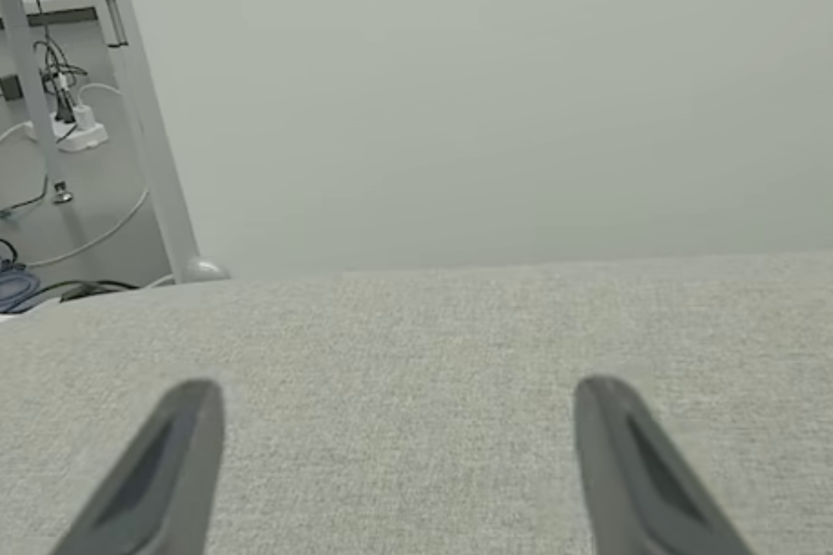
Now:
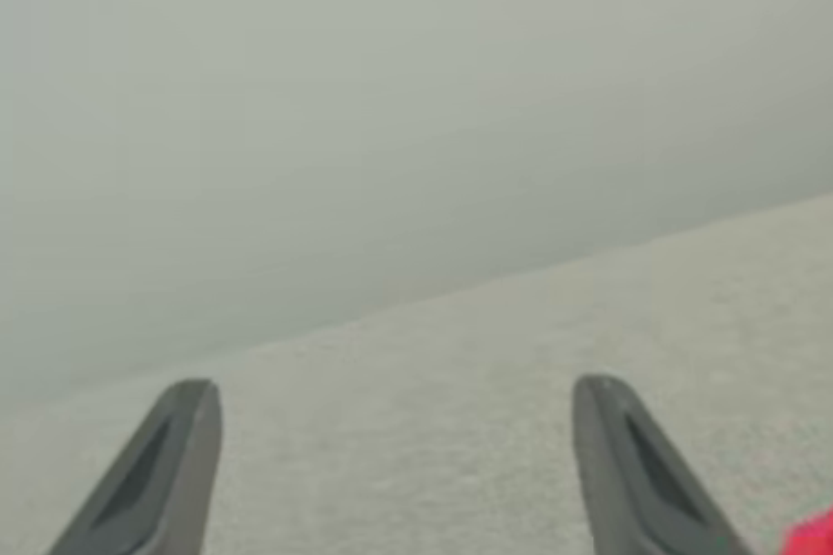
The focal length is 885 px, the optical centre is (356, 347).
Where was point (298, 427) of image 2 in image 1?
[525, 319]
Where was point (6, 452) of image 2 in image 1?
[246, 293]
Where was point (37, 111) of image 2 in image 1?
[358, 24]
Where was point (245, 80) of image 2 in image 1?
[563, 24]
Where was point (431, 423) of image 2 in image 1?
[668, 341]
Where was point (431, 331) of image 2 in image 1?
[694, 268]
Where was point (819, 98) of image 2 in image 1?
out of view
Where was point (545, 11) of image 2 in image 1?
out of view
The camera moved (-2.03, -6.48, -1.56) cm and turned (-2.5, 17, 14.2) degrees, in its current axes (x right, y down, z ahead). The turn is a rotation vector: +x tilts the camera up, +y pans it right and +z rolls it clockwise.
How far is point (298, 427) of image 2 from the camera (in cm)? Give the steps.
Match in image 1: (525, 319)
Lens distortion: small
Corrected for the turn = (525, 319) rotated by (2.5, -17, -14.2) degrees = (246, 273)
Shift in y = 273 - 427 = -154 px
Pixels from centre = 273 - 347 = -74 px
Depth = (focal length · move down - pixels from centre · move ahead) / shift = (885 · (-6.48) - (-74) · (-1.56)) / (-154) = (-5734.8 - 115.44) / (-154) = -5850.24 / (-154) = 38.0 cm
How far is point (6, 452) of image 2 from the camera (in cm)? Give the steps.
Match in image 1: (246, 293)
Lens distortion: small
Corrected for the turn = (246, 293) rotated by (2.5, -17, -14.2) degrees = (-54, 314)
Shift in y = 314 - 452 = -138 px
Pixels from centre = 314 - 347 = -33 px
Depth = (focal length · move down - pixels from centre · move ahead) / shift = (885 · (-6.48) - (-33) · (-1.56)) / (-138) = (-5734.8 - 51.48) / (-138) = -5786.28 / (-138) = 41.9 cm
